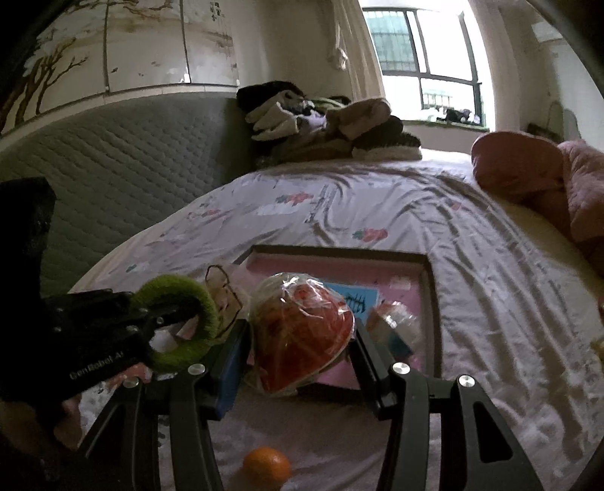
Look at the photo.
Is the spot at pixel <445, 91> at a shallower depth than the spot at pixel <353, 235>? (Y/N)
N
Range to the spot at pixel <393, 347>? Round it. Tell me briefly.
18 cm, roughly.
Determine whether the spot at pixel <312, 402> is positioned at a distance of less than 39 cm from the camera. (Y/N)
Y
dist the spot at pixel <279, 75> to the spot at pixel <445, 91>? Round it. Tell me briefly.
About 226 cm apart.
For this photo, is the spot at pixel <319, 363> or the spot at pixel <499, 258> closer to the camera? Tell me briefly.
The spot at pixel <319, 363> is closest.
camera to the spot at pixel <279, 75> distance pls
Round it. Tell me briefly.
Somewhere near 199 cm.
What's the straight distance from the spot at pixel <312, 402> over to the spot at pixel <353, 235>? Round it. Tell me briefly.
Approximately 33 cm.
